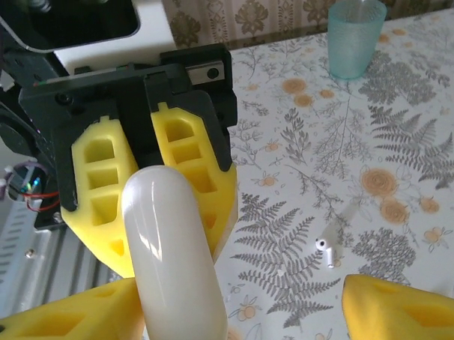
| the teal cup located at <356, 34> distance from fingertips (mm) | 409 |
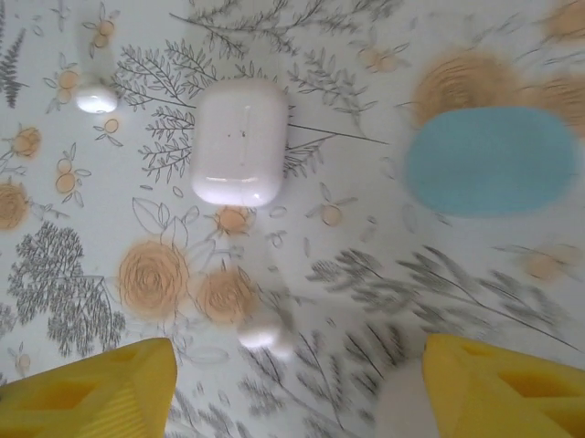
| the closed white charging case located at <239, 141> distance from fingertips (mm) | 98 |
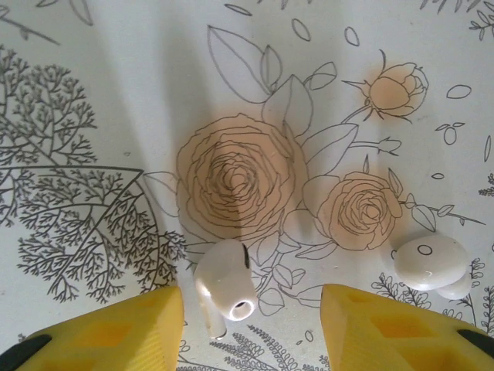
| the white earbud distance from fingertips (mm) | 13 |
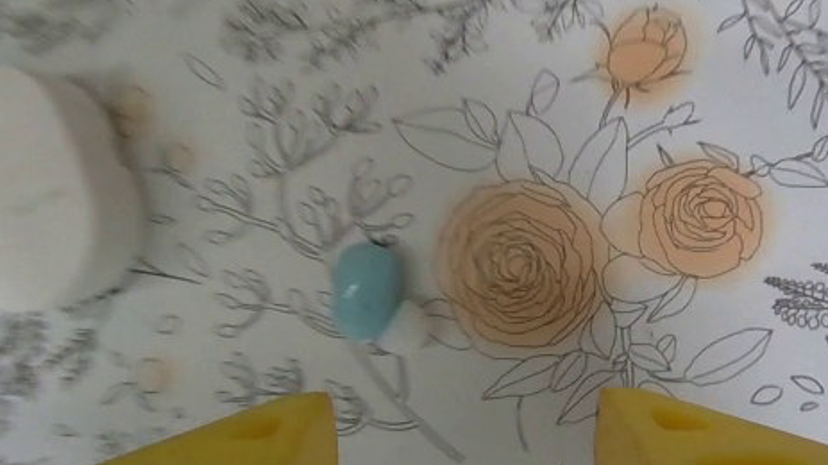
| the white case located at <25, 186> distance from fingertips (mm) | 119 |
